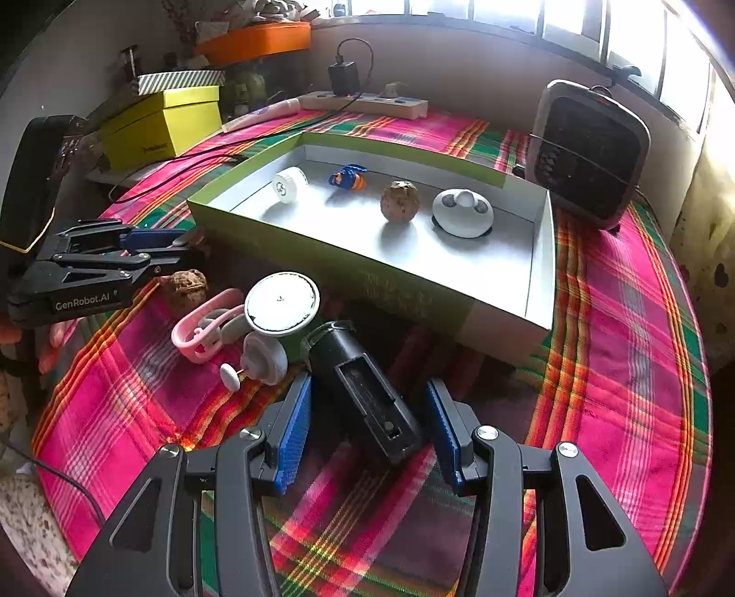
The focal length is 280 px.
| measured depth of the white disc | 118 millimeters |
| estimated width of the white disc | 35 millimeters |
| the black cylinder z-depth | 105 millimeters |
